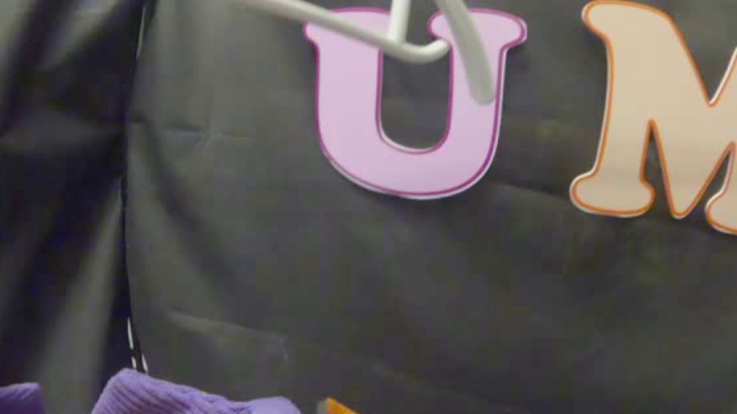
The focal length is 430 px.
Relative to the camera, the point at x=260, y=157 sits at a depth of 59.5 cm.
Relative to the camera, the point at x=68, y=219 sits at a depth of 54.4 cm.
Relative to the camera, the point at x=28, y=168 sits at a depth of 46.7 cm.
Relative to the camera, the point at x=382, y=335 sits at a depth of 55.1 cm.
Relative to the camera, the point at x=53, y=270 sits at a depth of 52.2 cm.
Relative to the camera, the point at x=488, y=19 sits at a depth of 47.4 cm.
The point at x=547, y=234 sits 48.1 cm from the camera.
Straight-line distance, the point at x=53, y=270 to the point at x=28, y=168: 19.4 cm.
